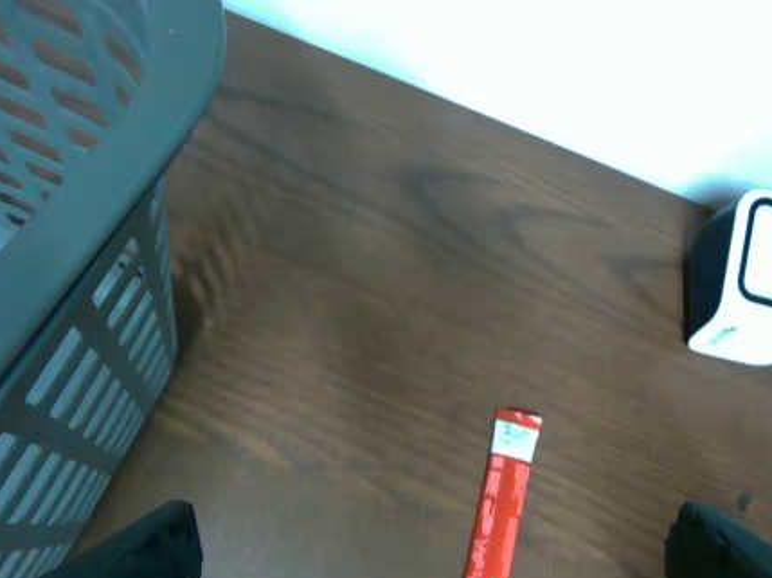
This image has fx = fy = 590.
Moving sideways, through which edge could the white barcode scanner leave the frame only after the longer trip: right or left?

left

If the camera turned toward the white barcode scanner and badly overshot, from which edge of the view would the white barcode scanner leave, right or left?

left

